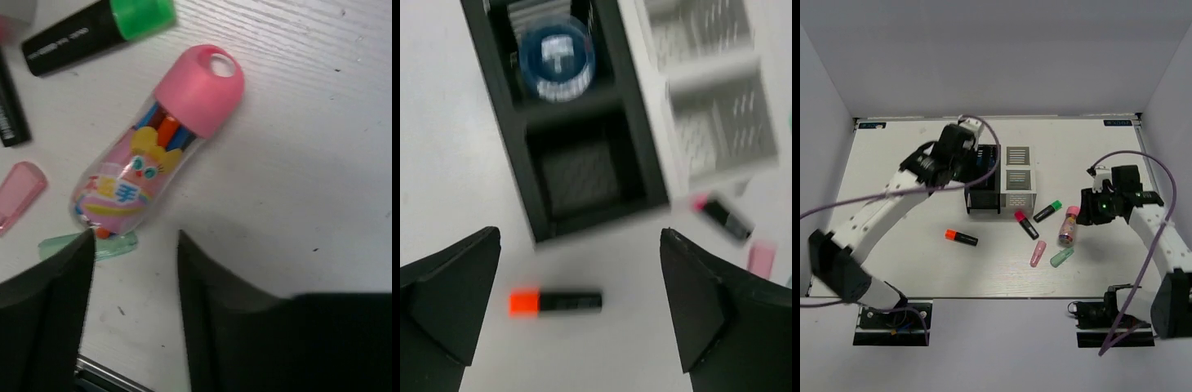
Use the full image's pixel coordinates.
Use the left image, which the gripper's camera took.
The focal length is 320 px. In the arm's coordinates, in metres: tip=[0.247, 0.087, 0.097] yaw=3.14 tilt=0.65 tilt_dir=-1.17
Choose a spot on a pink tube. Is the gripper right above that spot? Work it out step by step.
Pink tube: at (149, 164)
Spot straight below the gripper: (174, 190)
Error right in the image ≈ -0.007 m
Error up in the image ≈ 0.026 m
Image right, in the arm's axes = (cos(yaw), sin(yaw)) = (cos(3.14), sin(3.14)) = (-1.000, 0.002)
Image up, in the arm's axes = (-sin(yaw), cos(yaw)) = (-0.002, -1.000)
Move = error right × image right + error up × image up = -0.007 × (-1.000, 0.002) + 0.026 × (-0.002, -1.000) = (0.007, -0.026) m
New position = tip + move = (0.247, 0.087) + (0.007, -0.026) = (0.254, 0.061) m
Distance to move = √(0.007² + (-0.026)²) = 0.027 m
Lined up (within 0.02 m)? 0.027 ≥ 0.02, so no
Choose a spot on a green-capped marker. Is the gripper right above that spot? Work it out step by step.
Green-capped marker: at (99, 29)
Spot straight below the gripper: (174, 190)
Error right in the image ≈ -0.045 m
Error up in the image ≈ 0.103 m
Image right, in the arm's axes = (cos(yaw), sin(yaw)) = (cos(3.14), sin(3.14)) = (-1.000, 0.002)
Image up, in the arm's axes = (-sin(yaw), cos(yaw)) = (-0.002, -1.000)
Move = error right × image right + error up × image up = -0.045 × (-1.000, 0.002) + 0.103 × (-0.002, -1.000) = (0.045, -0.103) m
New position = tip + move = (0.247, 0.087) + (0.045, -0.103) = (0.292, -0.016) m
Distance to move = √(0.045² + (-0.103)²) = 0.112 m
Lined up (within 0.02 m)? 0.112 ≥ 0.02, so no
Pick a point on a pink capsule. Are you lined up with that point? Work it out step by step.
Pink capsule: at (11, 198)
Spot straight below the gripper: (174, 190)
Error right in the image ≈ -0.132 m
Error up in the image ≈ -0.014 m
Image right, in the arm's axes = (cos(yaw), sin(yaw)) = (cos(3.14), sin(3.14)) = (-1.000, 0.002)
Image up, in the arm's axes = (-sin(yaw), cos(yaw)) = (-0.002, -1.000)
Move = error right × image right + error up × image up = -0.132 × (-1.000, 0.002) + (-0.014) × (-0.002, -1.000) = (0.132, 0.014) m
New position = tip + move = (0.247, 0.087) + (0.132, 0.014) = (0.379, 0.101) m
Distance to move = √(0.132² + 0.014²) = 0.133 m
Lined up (within 0.02 m)? 0.133 ≥ 0.02, so no
